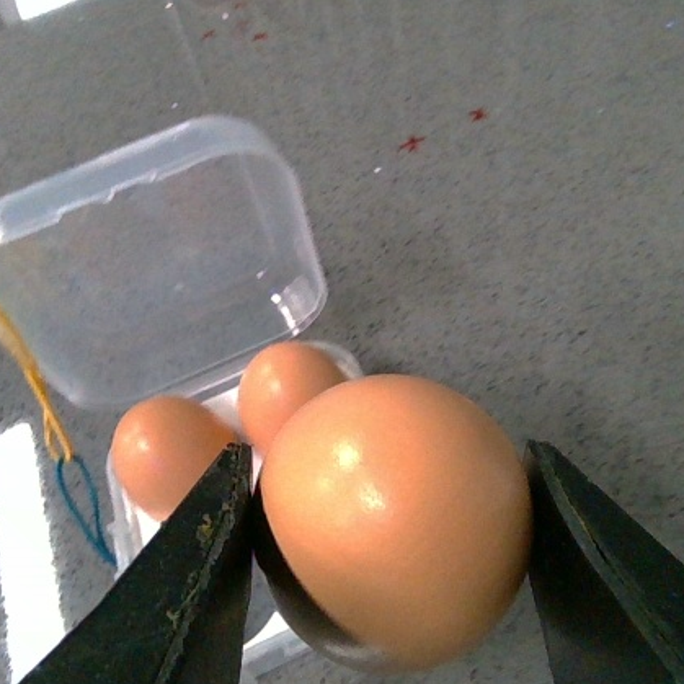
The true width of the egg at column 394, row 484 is 34 mm.
